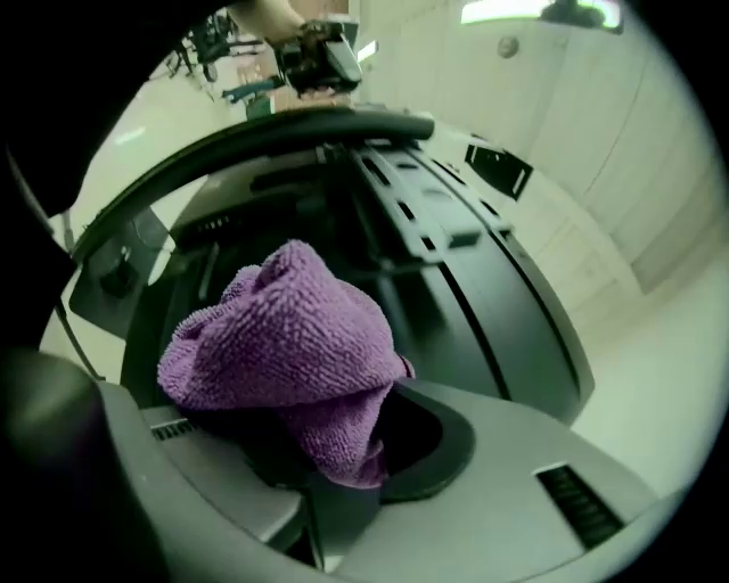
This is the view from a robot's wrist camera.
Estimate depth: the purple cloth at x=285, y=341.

I'd estimate 0.053 m.

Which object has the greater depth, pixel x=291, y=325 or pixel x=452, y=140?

My answer is pixel x=452, y=140.

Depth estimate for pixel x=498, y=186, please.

Around 0.382 m.

